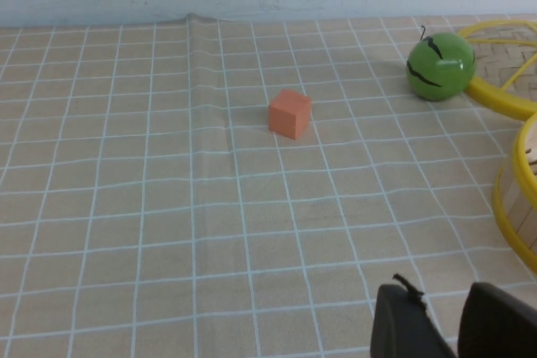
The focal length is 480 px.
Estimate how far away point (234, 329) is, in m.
0.377
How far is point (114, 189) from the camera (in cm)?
48.2
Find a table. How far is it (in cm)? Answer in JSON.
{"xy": [64, 241], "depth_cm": 43.9}
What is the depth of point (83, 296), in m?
0.400
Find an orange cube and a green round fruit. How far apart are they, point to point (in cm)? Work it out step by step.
Orange cube: at (290, 114), depth: about 50.6 cm
Green round fruit: at (440, 67), depth: about 53.6 cm
Difference in the image plane: about 17.7 cm
Depth difference = 53.6 - 50.6 = 3.0 cm
Straight-line distance = sqrt(difference in the image plane^2 + depth difference^2) = sqrt(17.7^2 + 3.0^2) = 18.0 cm
